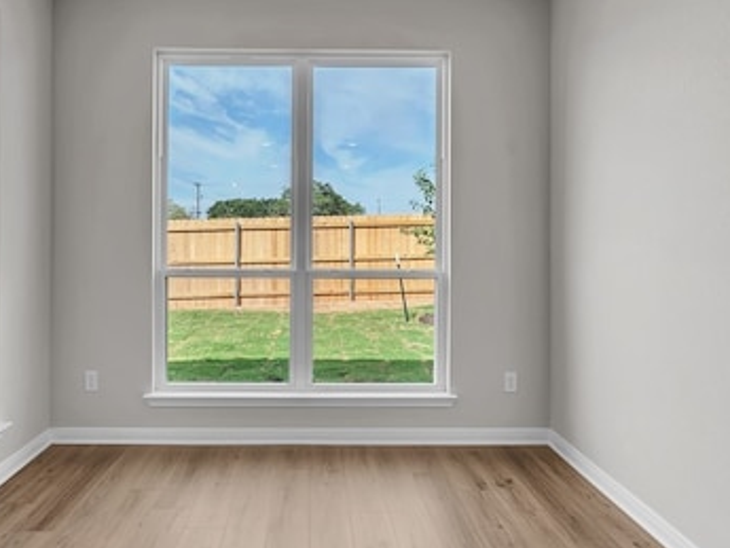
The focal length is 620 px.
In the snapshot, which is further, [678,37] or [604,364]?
[604,364]

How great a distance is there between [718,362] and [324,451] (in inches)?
79.3

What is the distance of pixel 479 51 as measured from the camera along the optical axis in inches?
142

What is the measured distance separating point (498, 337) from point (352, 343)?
850 millimetres

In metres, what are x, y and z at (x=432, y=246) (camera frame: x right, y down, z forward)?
(0.39, -0.17, 3.75)

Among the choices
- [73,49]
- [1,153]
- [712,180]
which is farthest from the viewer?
[73,49]

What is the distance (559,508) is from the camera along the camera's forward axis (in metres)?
2.87

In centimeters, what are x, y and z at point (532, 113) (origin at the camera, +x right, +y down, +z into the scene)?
(96, -94, 365)

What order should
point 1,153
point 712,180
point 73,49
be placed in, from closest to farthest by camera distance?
point 712,180 → point 1,153 → point 73,49

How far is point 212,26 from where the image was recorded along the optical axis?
135 inches

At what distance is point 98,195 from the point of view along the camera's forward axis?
343 centimetres

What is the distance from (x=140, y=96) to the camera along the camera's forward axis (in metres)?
3.41

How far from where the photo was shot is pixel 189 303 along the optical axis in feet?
11.9

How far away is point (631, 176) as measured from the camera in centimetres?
278

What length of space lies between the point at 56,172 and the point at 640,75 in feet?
9.95

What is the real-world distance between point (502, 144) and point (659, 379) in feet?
5.27

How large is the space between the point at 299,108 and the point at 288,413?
1782 mm

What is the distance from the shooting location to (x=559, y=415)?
362cm

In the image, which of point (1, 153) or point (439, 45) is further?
point (439, 45)

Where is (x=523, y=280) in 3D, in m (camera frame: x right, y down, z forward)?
(0.91, 0.03, 3.70)

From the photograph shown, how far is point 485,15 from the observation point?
3.58 m

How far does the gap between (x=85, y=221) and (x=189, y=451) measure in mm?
1438

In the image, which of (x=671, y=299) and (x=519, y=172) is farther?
(x=519, y=172)
